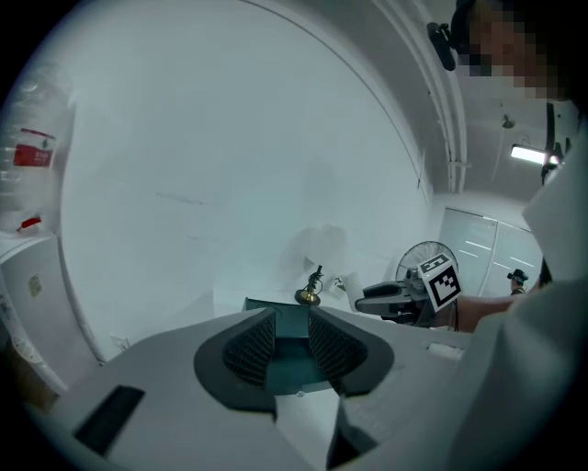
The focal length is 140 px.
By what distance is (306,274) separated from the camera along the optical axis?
0.736m

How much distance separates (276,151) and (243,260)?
459mm

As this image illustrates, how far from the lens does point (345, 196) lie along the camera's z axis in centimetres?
75.0

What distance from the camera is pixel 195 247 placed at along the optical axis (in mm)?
437

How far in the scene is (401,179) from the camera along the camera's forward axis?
3.688ft

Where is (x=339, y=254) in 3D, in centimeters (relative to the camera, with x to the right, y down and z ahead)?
(21.0, 8.9, 62.2)

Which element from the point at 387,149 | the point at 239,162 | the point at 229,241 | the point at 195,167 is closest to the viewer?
the point at 195,167

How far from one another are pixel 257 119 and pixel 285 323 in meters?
0.723

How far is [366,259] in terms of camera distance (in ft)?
3.445

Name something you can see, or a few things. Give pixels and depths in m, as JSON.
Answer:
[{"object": "box", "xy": [292, 325], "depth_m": 0.392}]

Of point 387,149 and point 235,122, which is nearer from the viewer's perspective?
point 235,122

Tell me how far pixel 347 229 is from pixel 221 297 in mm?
759

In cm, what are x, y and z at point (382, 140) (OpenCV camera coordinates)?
(67.5, -72.5, 83.0)

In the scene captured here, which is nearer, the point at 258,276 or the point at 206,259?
the point at 206,259

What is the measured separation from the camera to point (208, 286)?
0.488 meters

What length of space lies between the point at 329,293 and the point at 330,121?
100.3 centimetres

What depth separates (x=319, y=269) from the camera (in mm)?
652

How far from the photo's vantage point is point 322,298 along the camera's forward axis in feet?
2.616
